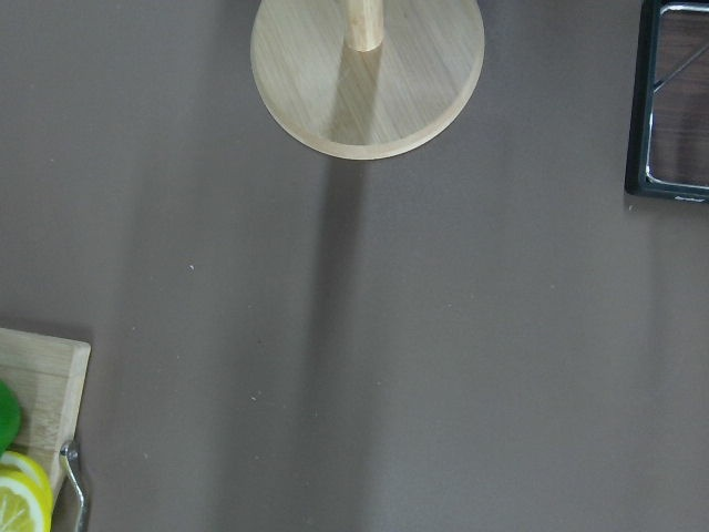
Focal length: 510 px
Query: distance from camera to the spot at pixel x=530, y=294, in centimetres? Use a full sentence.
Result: Relative to the camera, the spot at pixel x=530, y=294 sits at a depth of 31.3 centimetres.
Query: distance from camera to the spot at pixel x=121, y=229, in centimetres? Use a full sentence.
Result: Relative to the camera, the spot at pixel x=121, y=229 sits at a depth of 33.8 centimetres.
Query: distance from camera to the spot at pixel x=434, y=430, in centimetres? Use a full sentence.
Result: Relative to the camera, the spot at pixel x=434, y=430 sits at a depth of 30.9 centimetres.
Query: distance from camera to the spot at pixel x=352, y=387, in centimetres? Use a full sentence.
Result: Relative to the camera, the spot at pixel x=352, y=387 sits at a depth of 31.5 centimetres.
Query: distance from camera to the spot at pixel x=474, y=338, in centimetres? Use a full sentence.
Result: Relative to the camera, the spot at pixel x=474, y=338 sits at a depth of 31.3 centimetres.
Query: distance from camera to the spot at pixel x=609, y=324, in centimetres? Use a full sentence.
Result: Relative to the camera, the spot at pixel x=609, y=324 sits at a depth of 30.8 centimetres.
